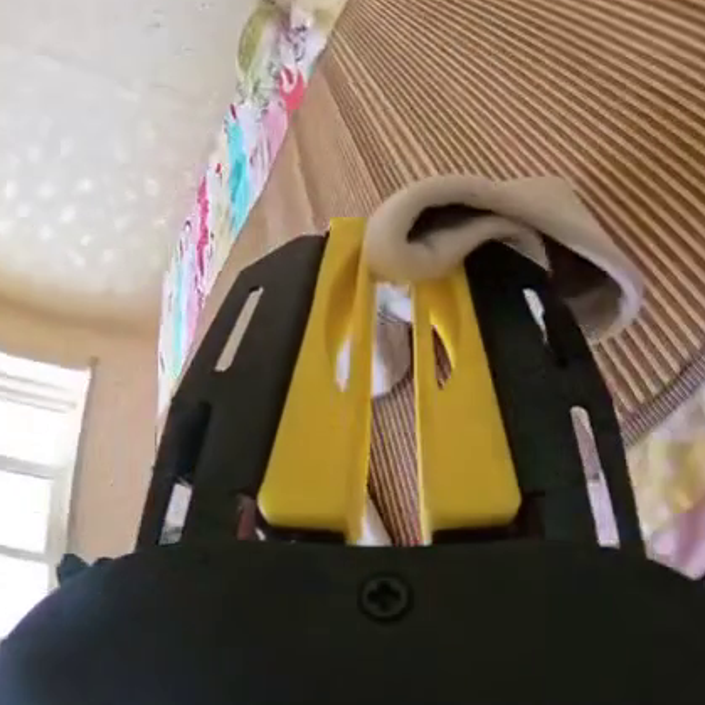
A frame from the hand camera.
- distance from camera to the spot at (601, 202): 0.297 metres
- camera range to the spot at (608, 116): 0.288 metres
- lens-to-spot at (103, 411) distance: 2.246 metres
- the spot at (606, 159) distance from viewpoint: 0.292 metres
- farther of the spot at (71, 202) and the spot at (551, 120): the spot at (71, 202)
